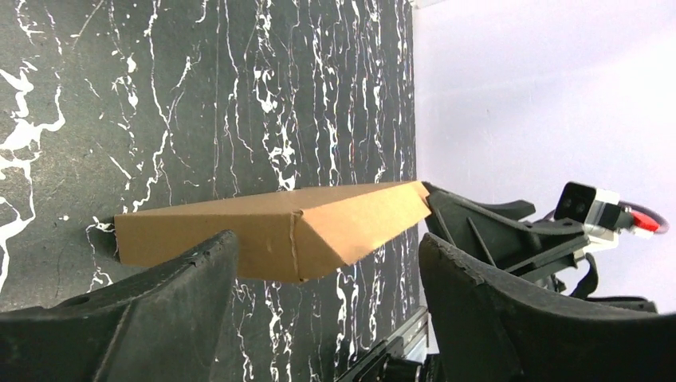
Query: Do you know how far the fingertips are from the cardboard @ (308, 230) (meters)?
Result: 0.010 meters.
